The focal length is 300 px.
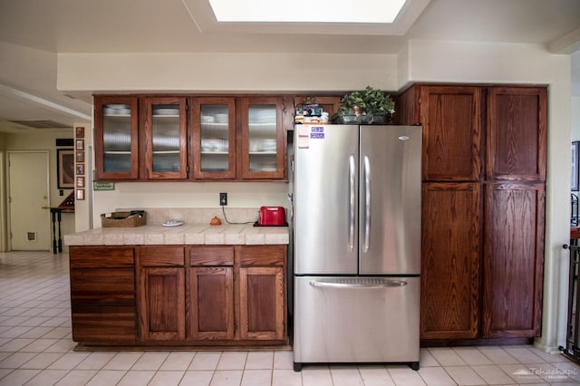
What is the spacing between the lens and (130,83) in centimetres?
256

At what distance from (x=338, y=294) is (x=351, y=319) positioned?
20 cm

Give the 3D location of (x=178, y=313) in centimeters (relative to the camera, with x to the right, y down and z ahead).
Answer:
(-85, 92, 232)

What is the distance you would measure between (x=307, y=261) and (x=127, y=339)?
5.01 ft

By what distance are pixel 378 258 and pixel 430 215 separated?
606 mm

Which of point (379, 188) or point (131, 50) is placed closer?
point (379, 188)

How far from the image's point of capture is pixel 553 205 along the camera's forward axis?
2.40 metres

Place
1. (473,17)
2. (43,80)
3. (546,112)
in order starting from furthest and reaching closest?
1. (43,80)
2. (546,112)
3. (473,17)

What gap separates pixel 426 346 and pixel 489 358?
0.44m

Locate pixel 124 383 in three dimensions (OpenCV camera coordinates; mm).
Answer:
(-1078, 1243, 1982)

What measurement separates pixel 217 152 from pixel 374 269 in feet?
5.32

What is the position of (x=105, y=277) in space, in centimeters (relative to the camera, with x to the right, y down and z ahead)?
(-140, 64, 231)

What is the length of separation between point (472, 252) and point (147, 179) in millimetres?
2761

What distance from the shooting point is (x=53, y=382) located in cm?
200

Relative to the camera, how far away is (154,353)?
7.64 feet

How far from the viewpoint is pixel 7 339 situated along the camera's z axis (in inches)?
101

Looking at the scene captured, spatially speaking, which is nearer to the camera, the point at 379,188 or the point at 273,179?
the point at 379,188

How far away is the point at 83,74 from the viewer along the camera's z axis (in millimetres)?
2564

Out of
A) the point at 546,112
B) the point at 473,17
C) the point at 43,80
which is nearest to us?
the point at 473,17

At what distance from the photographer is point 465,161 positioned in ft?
7.79

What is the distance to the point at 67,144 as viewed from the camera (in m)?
5.88

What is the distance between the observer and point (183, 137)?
264 centimetres
